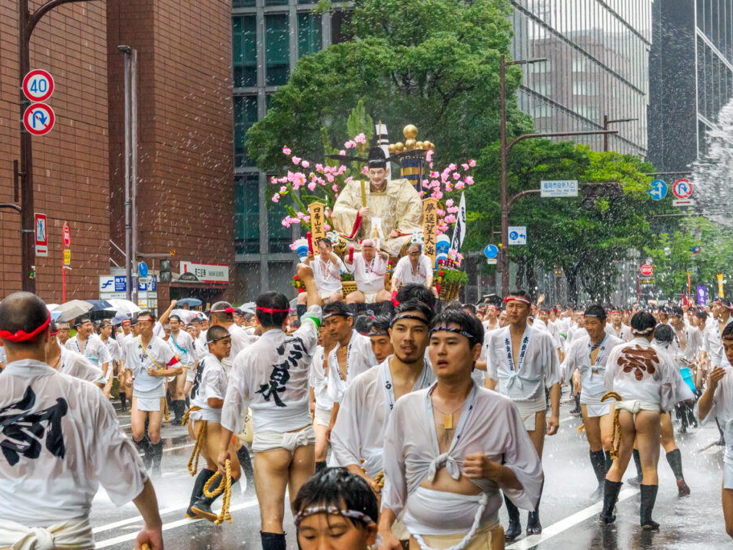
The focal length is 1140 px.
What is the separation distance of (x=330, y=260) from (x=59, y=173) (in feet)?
83.8

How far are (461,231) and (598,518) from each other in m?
13.5

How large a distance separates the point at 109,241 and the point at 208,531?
32035mm

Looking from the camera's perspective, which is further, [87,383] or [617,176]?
[617,176]

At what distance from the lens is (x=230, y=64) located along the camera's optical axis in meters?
53.9

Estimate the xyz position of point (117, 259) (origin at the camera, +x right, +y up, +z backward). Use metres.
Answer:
(-10.34, 0.64, -47.44)

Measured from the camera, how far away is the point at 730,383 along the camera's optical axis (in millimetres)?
7961

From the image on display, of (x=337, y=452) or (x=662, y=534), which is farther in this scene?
(x=662, y=534)

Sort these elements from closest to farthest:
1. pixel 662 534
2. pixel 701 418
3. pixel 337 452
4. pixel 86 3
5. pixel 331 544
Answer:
pixel 331 544
pixel 337 452
pixel 701 418
pixel 662 534
pixel 86 3

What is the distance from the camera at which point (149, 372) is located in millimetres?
14046

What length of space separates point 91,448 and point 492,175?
40.7 m

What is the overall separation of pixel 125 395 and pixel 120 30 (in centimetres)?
2409

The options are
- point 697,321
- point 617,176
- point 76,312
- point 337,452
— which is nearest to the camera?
point 337,452

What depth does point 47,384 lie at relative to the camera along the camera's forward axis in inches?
181

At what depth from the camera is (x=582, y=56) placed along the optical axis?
73419mm

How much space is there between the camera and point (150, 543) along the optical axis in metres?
4.64

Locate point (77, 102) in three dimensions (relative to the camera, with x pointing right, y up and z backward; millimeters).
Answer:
(-9899, 5901, -39094)

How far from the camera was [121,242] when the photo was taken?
47.7 meters

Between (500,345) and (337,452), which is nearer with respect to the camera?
(337,452)

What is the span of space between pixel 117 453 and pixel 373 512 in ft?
5.16

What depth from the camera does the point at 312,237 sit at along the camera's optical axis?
58.8 feet

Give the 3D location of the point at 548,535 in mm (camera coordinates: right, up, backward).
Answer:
(1568, -2248, -9849)

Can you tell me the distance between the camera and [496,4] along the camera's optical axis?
48.4 m
